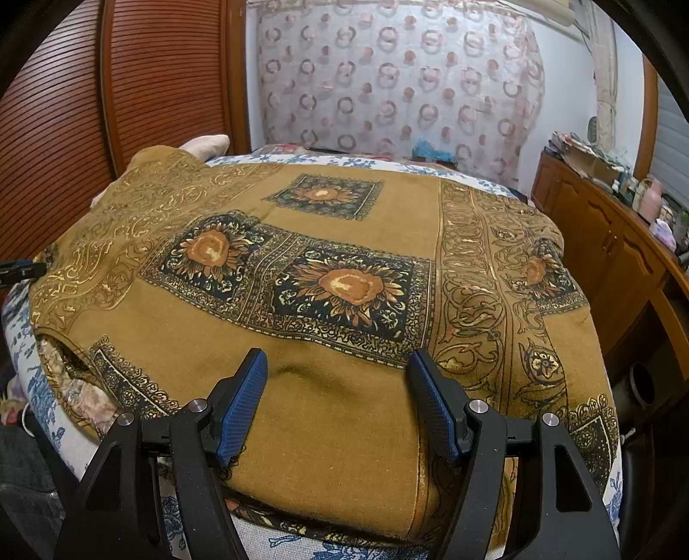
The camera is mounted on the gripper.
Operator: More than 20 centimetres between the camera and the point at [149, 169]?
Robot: Yes
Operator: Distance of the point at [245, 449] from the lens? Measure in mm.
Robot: Roughly 82 millimetres
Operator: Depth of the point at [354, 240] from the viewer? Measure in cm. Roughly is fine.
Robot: Roughly 19 centimetres
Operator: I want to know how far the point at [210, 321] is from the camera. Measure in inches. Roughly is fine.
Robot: Roughly 5 inches
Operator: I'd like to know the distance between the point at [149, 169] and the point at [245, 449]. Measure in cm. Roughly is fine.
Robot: Roughly 43 centimetres
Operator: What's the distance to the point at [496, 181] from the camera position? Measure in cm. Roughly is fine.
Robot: Roughly 167 centimetres
